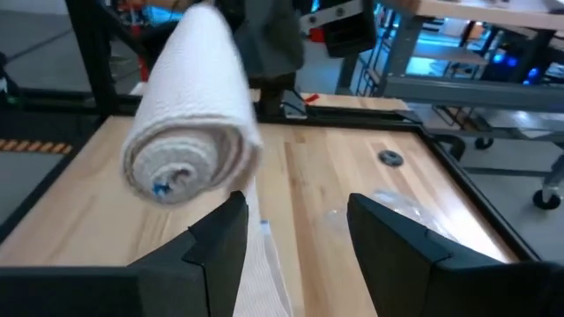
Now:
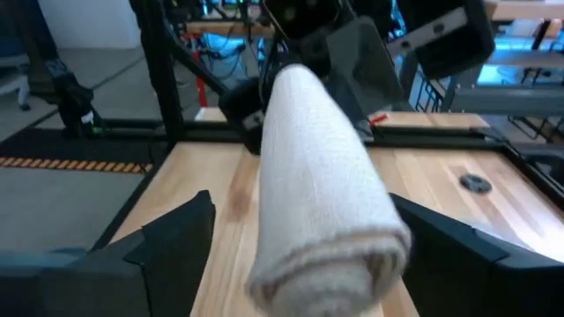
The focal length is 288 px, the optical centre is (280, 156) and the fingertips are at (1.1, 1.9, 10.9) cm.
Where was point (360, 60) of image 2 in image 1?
[271, 21]
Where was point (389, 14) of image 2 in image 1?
out of view
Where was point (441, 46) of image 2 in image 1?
[343, 29]
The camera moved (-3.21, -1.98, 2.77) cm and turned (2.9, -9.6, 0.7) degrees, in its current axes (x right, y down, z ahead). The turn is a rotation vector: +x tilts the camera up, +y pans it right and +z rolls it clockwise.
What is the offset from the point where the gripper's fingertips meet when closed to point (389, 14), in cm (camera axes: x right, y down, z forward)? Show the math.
In image 1: out of view, so can't triangulate
Depth by eye ≈ 18.8 cm
Right of the camera ≈ 7.2 cm
Down from the camera ≈ -9.4 cm
Offset = (right, down, depth) - fingertips = (7.2, -9.4, 18.8) - (1.1, 1.9, 10.9) = (6.1, -11.3, 7.9) cm
Would the fingertips close on that exact spot? no
